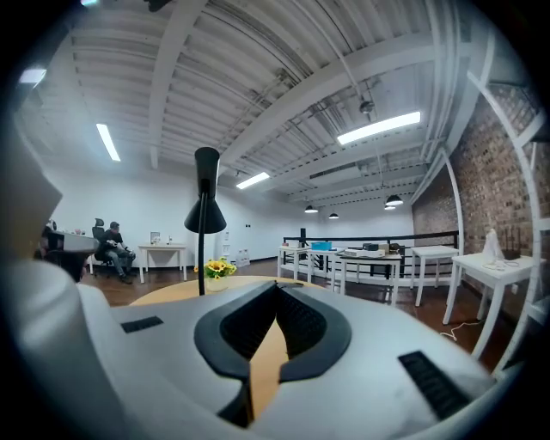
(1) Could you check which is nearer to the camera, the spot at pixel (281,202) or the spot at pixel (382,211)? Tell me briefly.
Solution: Going with the spot at pixel (382,211).
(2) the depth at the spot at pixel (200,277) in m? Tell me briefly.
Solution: It's roughly 0.23m from the lens.
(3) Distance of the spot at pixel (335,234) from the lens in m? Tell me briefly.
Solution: Depth: 5.39m.
